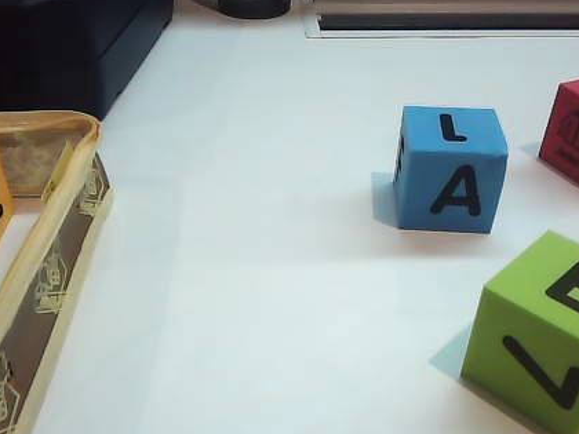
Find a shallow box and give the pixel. column 21, row 331
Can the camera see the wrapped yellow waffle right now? no
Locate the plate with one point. This image doesn't seem to have a plate in it.
